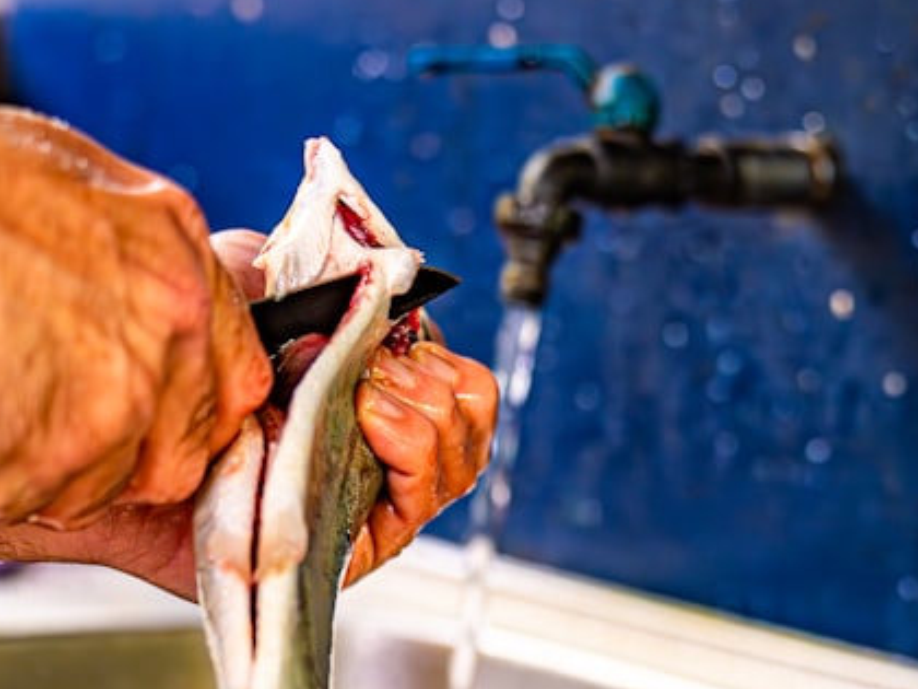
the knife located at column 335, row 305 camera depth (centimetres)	94.2
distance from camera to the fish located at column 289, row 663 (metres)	0.855
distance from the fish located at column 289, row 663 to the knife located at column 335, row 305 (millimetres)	142
